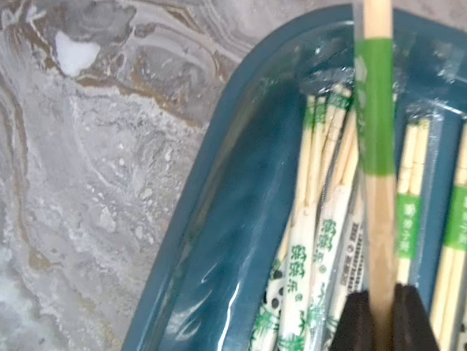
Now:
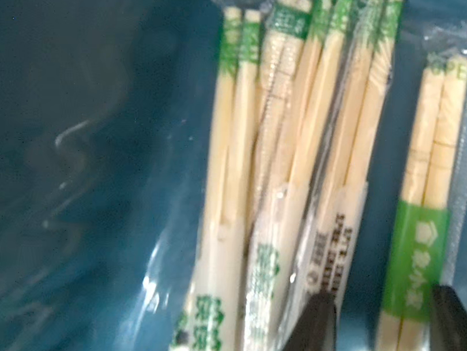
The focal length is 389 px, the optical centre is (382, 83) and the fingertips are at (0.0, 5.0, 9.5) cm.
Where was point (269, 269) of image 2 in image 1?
[330, 233]
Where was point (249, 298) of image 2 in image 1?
[318, 249]
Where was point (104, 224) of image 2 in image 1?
[240, 208]
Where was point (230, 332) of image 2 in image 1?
[309, 267]
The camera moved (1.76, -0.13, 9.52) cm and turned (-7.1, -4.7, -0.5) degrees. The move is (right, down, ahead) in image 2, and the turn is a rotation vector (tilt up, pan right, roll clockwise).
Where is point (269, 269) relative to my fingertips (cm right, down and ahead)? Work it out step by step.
In image 1: (330, 233)
Lens distortion: small
Without the rotation = (330, 233) rotated by (7.1, 4.7, 0.5) degrees = (363, 179)
Shift in x = 363 - 269 = 94 px
Pixels from centre = 363 - 382 = -19 px
Depth = (focal length × move right - pixels from centre × move ahead) / shift = (389 × 1.76 - (-19) × 9.52) / 94 = (684.64 - (-180.88)) / 94 = 865.52 / 94 = 9.2 cm
Right of the camera ≈ -2.7 cm
Down from the camera ≈ 4.1 cm
Offset = (right, down, depth) - fingertips = (-2.7, 4.1, 9.2) - (0.0, 5.0, 9.5) = (-2.7, -0.9, -0.3) cm
Between the fingers? maybe
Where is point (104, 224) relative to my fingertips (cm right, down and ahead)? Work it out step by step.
In image 1: (240, 208)
Lens distortion: small
Without the rotation = (240, 208) rotated by (7.1, 4.7, 0.5) degrees = (278, 153)
Shift in x = 278 - 104 = 174 px
Pixels from centre = 278 - 382 = -104 px
Depth = (focal length × move right - pixels from centre × move ahead) / shift = (389 × 1.76 - (-104) × 9.52) / 174 = (684.64 - (-990.08)) / 174 = 1674.72 / 174 = 9.6 cm
Right of the camera ≈ -6.9 cm
Down from the camera ≈ 3.3 cm
Offset = (right, down, depth) - fingertips = (-6.9, 3.3, 9.6) - (0.0, 5.0, 9.5) = (-6.9, -1.7, 0.1) cm
Between the fingers? no
